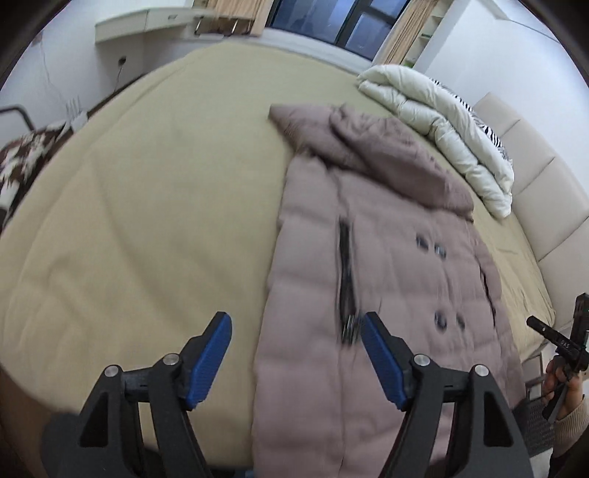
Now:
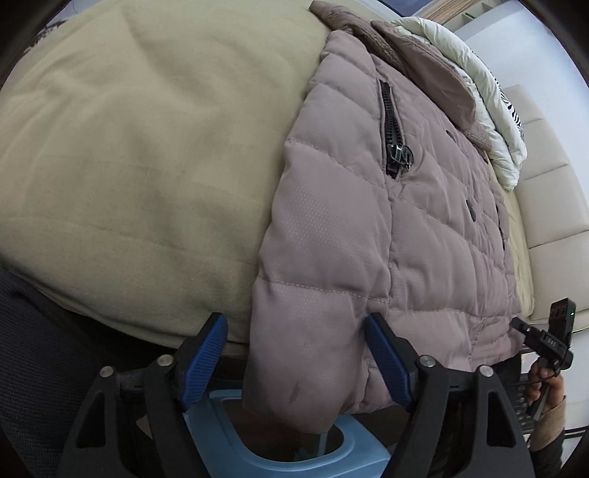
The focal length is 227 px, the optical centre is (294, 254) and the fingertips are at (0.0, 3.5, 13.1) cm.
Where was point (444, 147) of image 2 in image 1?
[409, 269]
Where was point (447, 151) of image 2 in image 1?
[413, 271]
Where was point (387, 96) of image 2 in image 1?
[345, 248]
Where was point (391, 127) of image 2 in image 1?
[346, 294]
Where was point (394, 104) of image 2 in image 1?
[352, 256]
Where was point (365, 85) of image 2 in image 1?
[321, 250]
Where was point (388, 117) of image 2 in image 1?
[344, 279]
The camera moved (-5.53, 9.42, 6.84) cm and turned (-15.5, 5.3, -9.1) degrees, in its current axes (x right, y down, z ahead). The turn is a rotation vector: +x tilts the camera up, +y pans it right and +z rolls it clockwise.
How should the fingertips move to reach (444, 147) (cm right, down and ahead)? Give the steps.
Same point in image 1: (409, 269)
Lens distortion: too large to triangulate
Depth ≈ 20.5 cm
Right of the camera ≈ 17.9 cm
Down from the camera ≈ -12.9 cm
From the fingertips = (right, down, depth) − fingertips = (17.9, -12.9, 20.5) − (0.0, 3.5, 13.1) = (17.9, -16.4, 7.4) cm
Between the fingers? no
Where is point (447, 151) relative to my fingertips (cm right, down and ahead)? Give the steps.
Same point in image 1: (413, 271)
Lens distortion: too large to triangulate
Depth ≈ 20.7 cm
Right of the camera ≈ 18.5 cm
Down from the camera ≈ -12.5 cm
From the fingertips = (right, down, depth) − fingertips = (18.5, -12.5, 20.7) − (0.0, 3.5, 13.1) = (18.5, -16.0, 7.6) cm
Between the fingers? no
